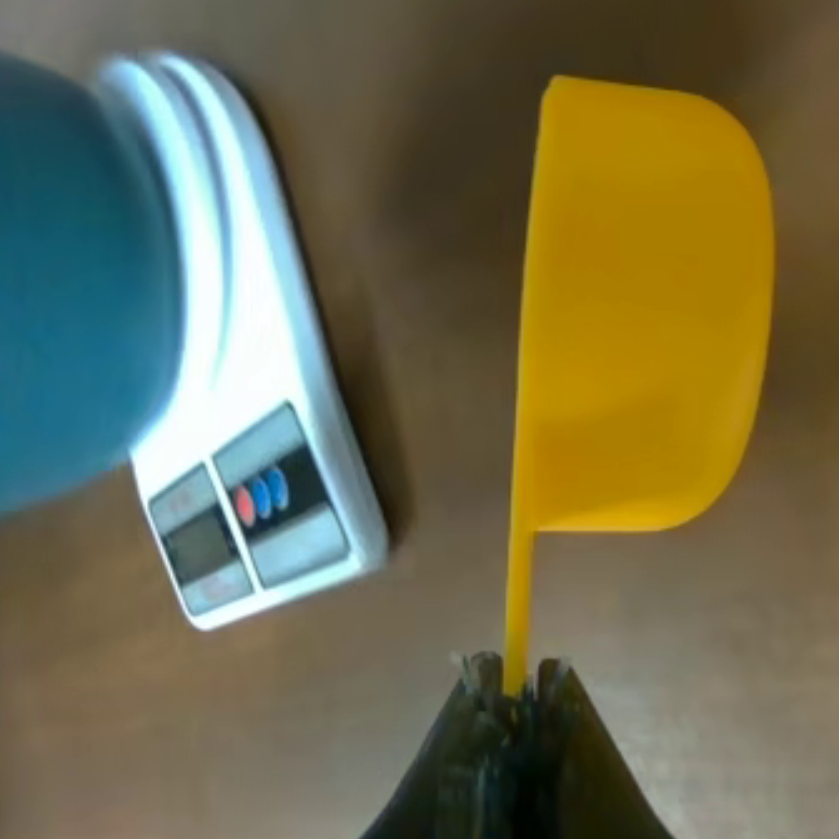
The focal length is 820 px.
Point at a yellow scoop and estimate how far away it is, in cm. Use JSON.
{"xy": [647, 284], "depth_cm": 10.2}
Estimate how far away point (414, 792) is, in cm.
6.3
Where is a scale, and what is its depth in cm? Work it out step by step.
Position in the image: (264, 512)
Endpoints: (125, 59), (289, 598)
Size in the image = sqrt((289 - 125)^2 + (598 - 59)^2) = 563 px
Actual size: about 20.7 cm
Distance from the camera = focal length * actual size / size in the image = 820 * 20.7 / 563 = 30.1 cm
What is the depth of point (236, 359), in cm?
28.7
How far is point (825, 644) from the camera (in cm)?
17.1
